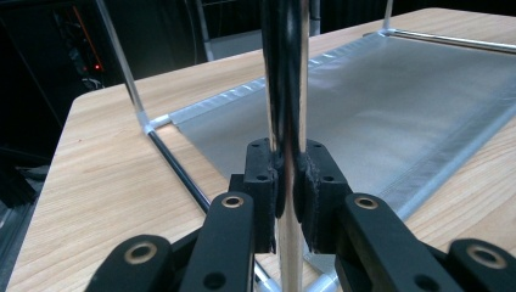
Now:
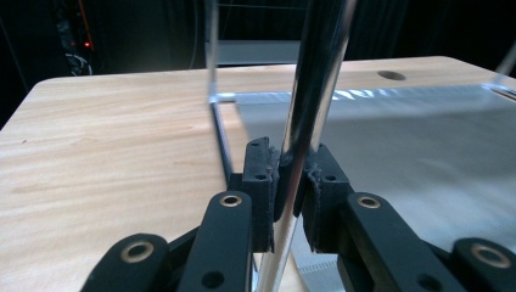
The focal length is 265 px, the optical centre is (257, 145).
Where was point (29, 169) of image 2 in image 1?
[90, 157]
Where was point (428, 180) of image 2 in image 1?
[403, 112]
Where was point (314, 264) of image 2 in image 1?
hidden
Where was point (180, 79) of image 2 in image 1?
[187, 74]
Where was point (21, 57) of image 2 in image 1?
[46, 89]
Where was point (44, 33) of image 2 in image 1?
[60, 63]
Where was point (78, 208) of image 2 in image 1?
[132, 174]
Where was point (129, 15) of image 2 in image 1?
[130, 31]
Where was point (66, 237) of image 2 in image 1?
[129, 192]
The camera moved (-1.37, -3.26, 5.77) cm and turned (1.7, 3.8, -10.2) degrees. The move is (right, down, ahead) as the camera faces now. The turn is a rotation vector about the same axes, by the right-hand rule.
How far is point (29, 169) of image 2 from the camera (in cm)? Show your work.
Match in image 1: (90, 157)
Lens distortion: small
Without the rotation = (90, 157) rotated by (-1.7, -3.8, 10.2) degrees = (64, 133)
Parallax in y = 133 - 169 = -36 px
Pixels from centre = 133 - 145 = -12 px
Depth = (focal length × move down - pixels from centre × move ahead) / parallax = (265 × (-3.26) - (-12) × 5.77) / (-36) = (-863.9 - (-69.24)) / (-36) = -794.66 / (-36) = 22.1 cm
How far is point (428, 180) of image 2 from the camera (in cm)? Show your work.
Match in image 1: (403, 112)
Lens distortion: small
Without the rotation = (403, 112) rotated by (-1.7, -3.8, 10.2) degrees = (383, 145)
Parallax in x = 383 - 428 = -45 px
Pixels from centre = 383 - 257 = 126 px
Depth = (focal length × move right - pixels from centre × move ahead) / parallax = (265 × (-1.37) - 126 × 5.77) / (-45) = (-363.05 - 727.02) / (-45) = -1090.07 / (-45) = 24.2 cm
